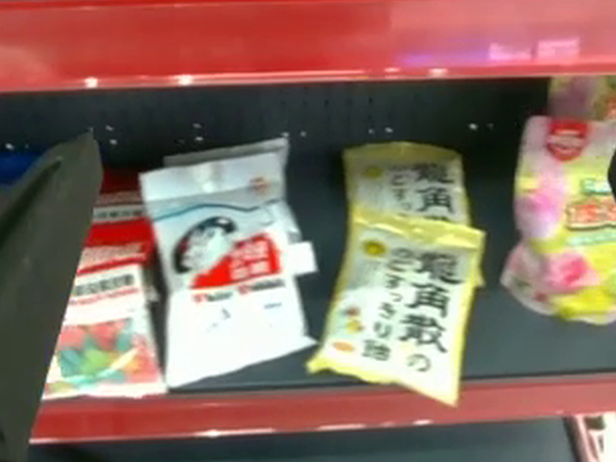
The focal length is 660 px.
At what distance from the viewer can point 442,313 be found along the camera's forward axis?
0.634m

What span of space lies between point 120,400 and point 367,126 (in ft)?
1.262

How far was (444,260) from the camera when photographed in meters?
0.672

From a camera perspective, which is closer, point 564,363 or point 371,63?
point 371,63

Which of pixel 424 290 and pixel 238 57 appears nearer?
pixel 238 57

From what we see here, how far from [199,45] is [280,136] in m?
0.473

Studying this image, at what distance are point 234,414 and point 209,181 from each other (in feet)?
0.753

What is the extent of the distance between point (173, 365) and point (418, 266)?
25.1 centimetres

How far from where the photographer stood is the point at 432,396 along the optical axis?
1.942 ft

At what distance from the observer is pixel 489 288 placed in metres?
0.681

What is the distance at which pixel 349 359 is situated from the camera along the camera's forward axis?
60.8cm

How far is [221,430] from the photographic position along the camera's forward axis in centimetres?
63.0

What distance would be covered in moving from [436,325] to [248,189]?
0.231 metres

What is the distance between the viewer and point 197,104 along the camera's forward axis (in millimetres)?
722

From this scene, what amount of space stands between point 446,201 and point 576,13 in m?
0.433

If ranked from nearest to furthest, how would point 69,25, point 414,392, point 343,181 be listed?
point 69,25
point 414,392
point 343,181

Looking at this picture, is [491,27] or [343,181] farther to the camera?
[343,181]

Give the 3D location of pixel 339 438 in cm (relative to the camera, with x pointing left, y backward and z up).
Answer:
(-4.5, -99.5, -29.8)

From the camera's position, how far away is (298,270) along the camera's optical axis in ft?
2.179

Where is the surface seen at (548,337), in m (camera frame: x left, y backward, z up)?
(-0.229, -0.652, -0.101)

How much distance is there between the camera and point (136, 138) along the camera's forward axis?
0.751 metres

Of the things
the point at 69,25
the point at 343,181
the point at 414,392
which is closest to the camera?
the point at 69,25

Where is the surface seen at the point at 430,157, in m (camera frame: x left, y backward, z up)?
(-0.139, -0.759, 0.084)
